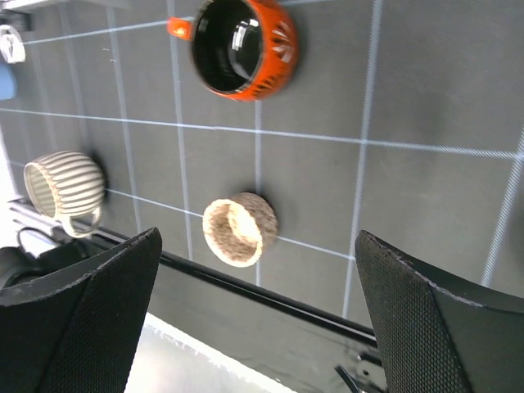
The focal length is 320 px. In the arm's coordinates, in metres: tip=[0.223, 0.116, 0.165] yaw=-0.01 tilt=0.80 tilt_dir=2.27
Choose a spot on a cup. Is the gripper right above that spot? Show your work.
Cup: at (64, 180)
Going straight down, the gripper lands at: (360, 173)
Gap right in the picture ≈ -0.377 m
Gap up in the picture ≈ -0.050 m
Picture right, in the arm's axes = (cos(yaw), sin(yaw)) = (cos(-0.01), sin(-0.01)) = (1.000, -0.010)
Picture up, in the arm's axes = (-sin(yaw), cos(yaw)) = (0.010, 1.000)
Move = gap right × picture right + gap up × picture up = -0.377 × (1.000, -0.010) + (-0.050) × (0.010, 1.000) = (-0.378, -0.046) m
Goal = tip + move = (0.223, 0.116) + (-0.378, -0.046) = (-0.155, 0.070) m
Distance to move = √((-0.378)² + (-0.046)²) = 0.381 m
Lined up (within 0.02 m)? 0.381 ≥ 0.02, so no
